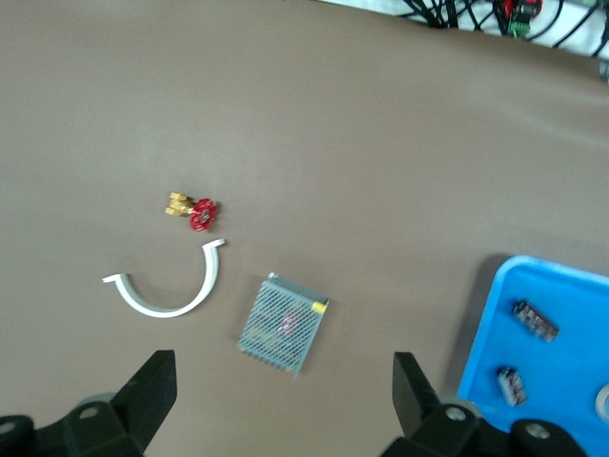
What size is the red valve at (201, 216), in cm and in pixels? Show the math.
Actual span ≈ 5.1 cm
Opposite edges: (195, 230), (210, 200)
Apparent span = √((210 − 195)² + (230 − 200)²) = 34 px
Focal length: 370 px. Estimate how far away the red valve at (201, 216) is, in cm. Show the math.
Depth = focal length × actual span / apparent span = 370 × 5.1 / 34 = 55.5 cm
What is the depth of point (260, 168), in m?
0.568
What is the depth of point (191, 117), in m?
0.573
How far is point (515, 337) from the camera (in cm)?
54.5
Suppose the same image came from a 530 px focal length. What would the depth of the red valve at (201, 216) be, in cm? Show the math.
Depth = focal length × actual span / apparent span = 530 × 5.1 / 34 = 79.5 cm
